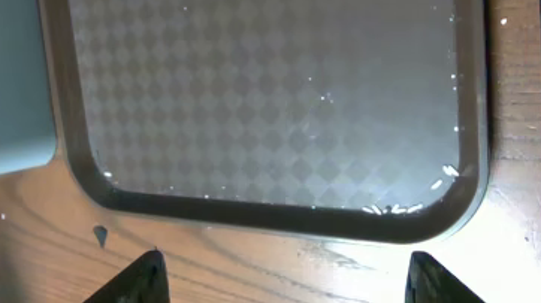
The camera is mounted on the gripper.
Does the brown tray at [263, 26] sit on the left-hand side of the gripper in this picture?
Yes.
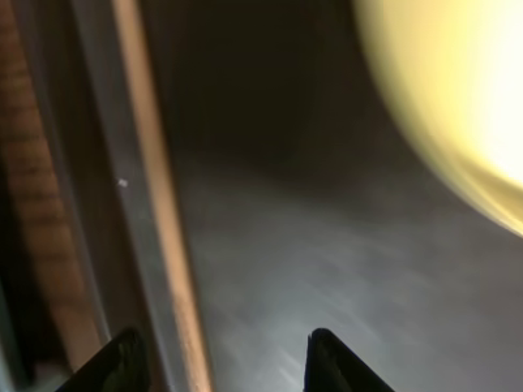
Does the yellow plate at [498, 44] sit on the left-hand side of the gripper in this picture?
No.
